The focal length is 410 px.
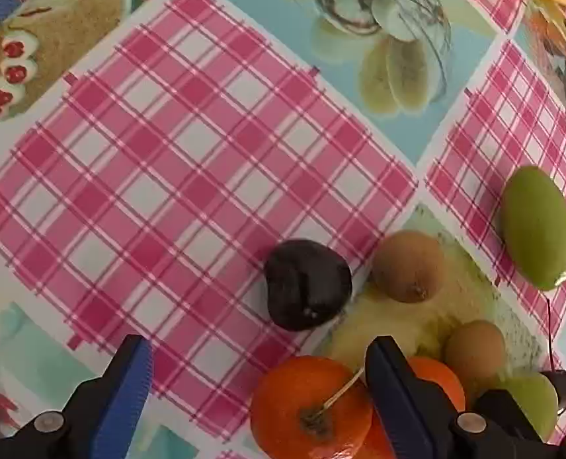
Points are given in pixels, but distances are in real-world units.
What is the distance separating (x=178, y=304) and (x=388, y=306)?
0.08 metres

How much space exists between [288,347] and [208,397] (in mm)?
32

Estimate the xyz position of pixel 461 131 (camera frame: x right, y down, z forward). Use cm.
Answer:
(8.4, -4.6, 17.3)

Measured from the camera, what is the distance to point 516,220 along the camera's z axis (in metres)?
0.15

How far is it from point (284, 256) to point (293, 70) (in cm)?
7.5

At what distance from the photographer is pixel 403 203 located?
0.16m

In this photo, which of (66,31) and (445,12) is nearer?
(66,31)

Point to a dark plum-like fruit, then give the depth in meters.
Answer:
[306,284], 0.119 meters

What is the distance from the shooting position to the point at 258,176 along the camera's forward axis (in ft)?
0.46

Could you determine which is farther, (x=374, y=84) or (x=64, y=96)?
(x=374, y=84)

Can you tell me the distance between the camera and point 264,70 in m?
0.15

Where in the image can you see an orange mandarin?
(311, 413)

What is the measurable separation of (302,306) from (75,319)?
7.2 cm

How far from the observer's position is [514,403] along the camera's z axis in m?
0.13

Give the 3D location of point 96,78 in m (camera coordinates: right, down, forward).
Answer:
(-0.066, -0.055, 0.127)

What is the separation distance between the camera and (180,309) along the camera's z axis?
12.7 cm

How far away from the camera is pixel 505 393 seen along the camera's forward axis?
135mm

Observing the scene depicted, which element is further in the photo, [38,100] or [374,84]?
[374,84]

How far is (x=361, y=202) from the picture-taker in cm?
15.1
